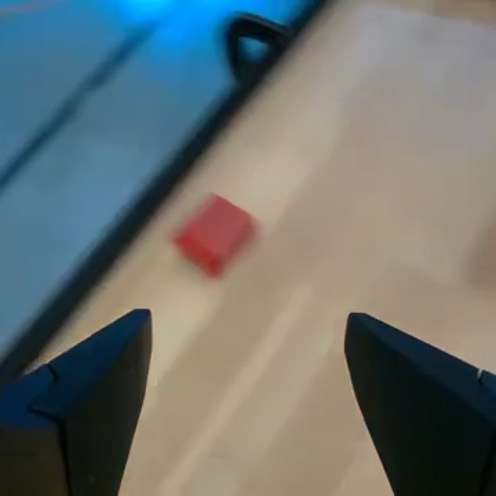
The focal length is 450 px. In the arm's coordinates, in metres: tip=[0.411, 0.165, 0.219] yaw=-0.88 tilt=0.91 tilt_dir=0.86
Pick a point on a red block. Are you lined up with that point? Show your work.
Red block: pixel (208, 240)
Going straight down, the gripper lands at: (290, 451)
Offset right in the image ~ -0.049 m
Offset up in the image ~ 0.154 m
Image right, in the arm's axes = (cos(yaw), sin(yaw)) = (cos(-0.88), sin(-0.88)) = (0.637, -0.771)
Image up, in the arm's axes = (-sin(yaw), cos(yaw)) = (0.771, 0.637)
Move = offset right * image right + offset up * image up = -0.049 * (0.637, -0.771) + 0.154 * (0.771, 0.637) = (0.088, 0.136) m
Goal = tip + move = (0.411, 0.165) + (0.088, 0.136) = (0.499, 0.301) m
Distance to move = sqrt(0.088**2 + 0.136**2) = 0.162 m
Lined up (within 0.02 m)? 0.162 >= 0.02, so no
